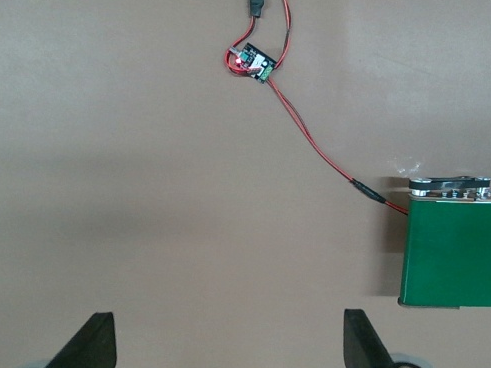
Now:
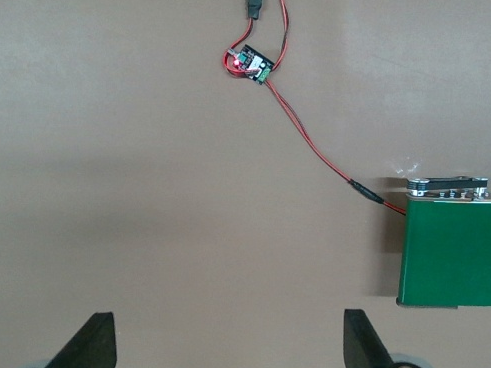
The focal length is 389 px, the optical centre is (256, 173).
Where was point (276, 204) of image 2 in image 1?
[278, 203]
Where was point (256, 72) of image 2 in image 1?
[258, 71]
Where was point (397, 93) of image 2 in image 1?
[400, 92]
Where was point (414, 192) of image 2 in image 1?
[416, 192]
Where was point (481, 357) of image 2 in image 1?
[482, 357]
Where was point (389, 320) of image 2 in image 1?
[390, 320]
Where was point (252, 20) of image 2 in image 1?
[254, 18]
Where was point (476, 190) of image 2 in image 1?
[479, 190]
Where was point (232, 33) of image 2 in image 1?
[234, 31]
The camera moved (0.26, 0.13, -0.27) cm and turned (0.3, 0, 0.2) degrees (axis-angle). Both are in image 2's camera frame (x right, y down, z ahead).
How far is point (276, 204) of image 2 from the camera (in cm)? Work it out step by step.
Same point in image 1: (278, 203)
Lens distortion: small
Without the rotation = (278, 203) rotated by (-0.3, 0, -0.2) degrees = (278, 205)
Disparity in x = 278 - 276 = 2 px, too small to triangulate
Depth ≈ 58.1 cm
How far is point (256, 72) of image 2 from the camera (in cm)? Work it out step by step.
Same point in image 1: (258, 71)
Lens distortion: small
Without the rotation = (258, 71) rotated by (-0.3, 0, -0.2) degrees = (258, 73)
Disparity in x = 258 - 256 = 2 px, too small to triangulate
Depth ≈ 53.7 cm
